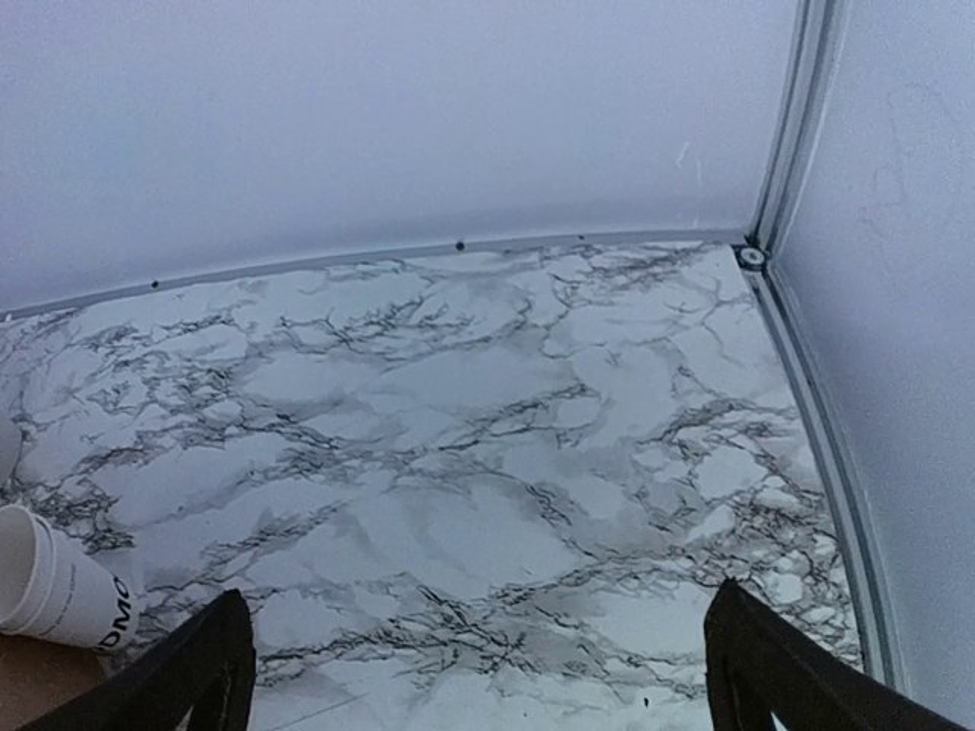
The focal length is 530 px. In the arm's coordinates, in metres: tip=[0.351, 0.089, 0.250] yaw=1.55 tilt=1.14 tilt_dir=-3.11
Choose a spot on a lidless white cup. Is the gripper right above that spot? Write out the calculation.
Lidless white cup: pixel (89, 609)
Spot straight below the gripper: (522, 692)
Offset right in the picture: about -0.295 m
Offset up in the picture: about 0.020 m
Picture right, in the arm's axes = (cos(yaw), sin(yaw)) = (cos(1.55), sin(1.55)) = (0.021, 1.000)
Picture up, in the arm's axes = (-sin(yaw), cos(yaw)) = (-1.000, 0.021)
Move = offset right * picture right + offset up * picture up = -0.295 * (0.021, 1.000) + 0.020 * (-1.000, 0.021) = (-0.026, -0.295) m
Target = tip + move = (0.351, 0.089) + (-0.026, -0.295) = (0.325, -0.206) m
Length of the move = sqrt((-0.026)^2 + (-0.295)^2) = 0.296 m
Lined up (within 0.02 m)? 0.296 >= 0.02, so no
